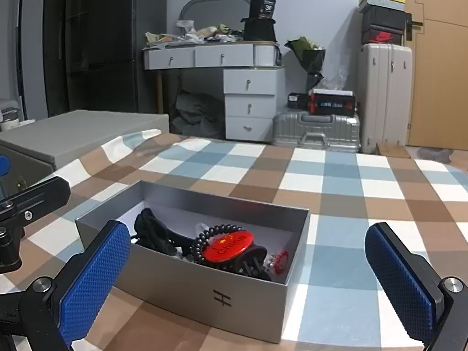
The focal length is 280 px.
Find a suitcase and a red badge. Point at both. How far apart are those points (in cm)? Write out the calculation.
Suitcase: pixel (296, 129), depth: about 148.8 cm
Red badge: pixel (227, 247), depth: about 21.0 cm
Gap across the image: about 30.6 cm
Depth gap = 148.8 - 21.0 = 127.8 cm
Total distance = sqrt(gap across the image^2 + depth gap^2) = sqrt(30.6^2 + 127.8^2) = 131.4 cm
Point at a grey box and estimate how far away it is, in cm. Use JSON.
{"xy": [247, 306], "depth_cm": 15.9}
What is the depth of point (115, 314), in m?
0.179
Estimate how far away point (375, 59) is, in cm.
144.9
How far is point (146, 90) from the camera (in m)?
2.039
